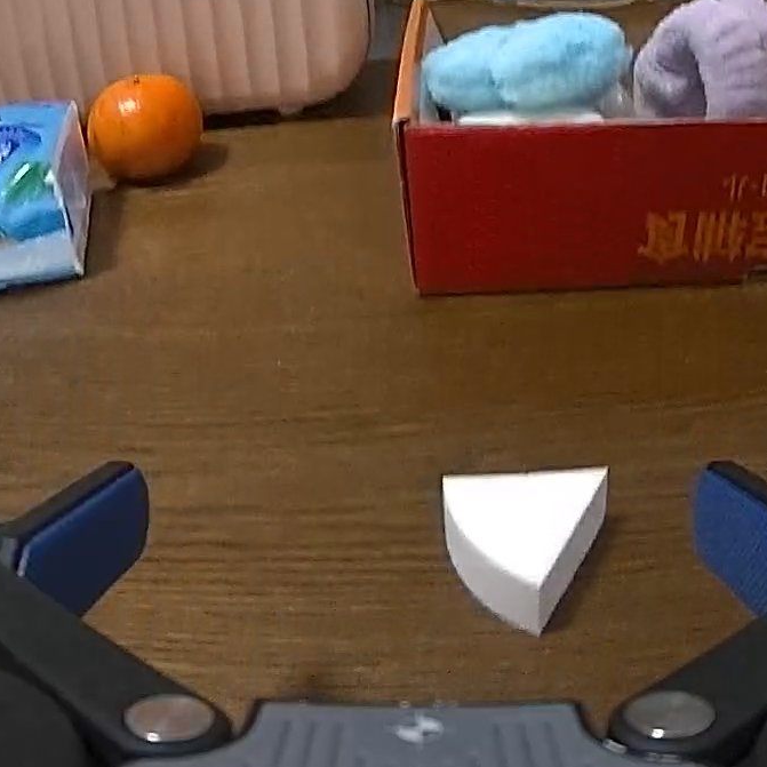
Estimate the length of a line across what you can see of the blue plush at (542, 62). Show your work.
Actual size ≈ 8.4 cm
Edges: (423, 73), (630, 55)
Size in pixels = √((630 − 423)² + (73 − 55)²) = 208 px
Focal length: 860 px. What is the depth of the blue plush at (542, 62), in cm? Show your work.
Distance = focal length × actual size / size in pixels = 860 × 8.4 / 208 = 34.7 cm
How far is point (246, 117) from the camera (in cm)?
53.4
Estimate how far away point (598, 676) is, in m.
0.181
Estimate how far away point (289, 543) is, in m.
0.225
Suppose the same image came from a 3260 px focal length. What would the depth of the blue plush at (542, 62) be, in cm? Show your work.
Distance = focal length × actual size / size in pixels = 3260 × 8.4 / 208 = 131.7 cm
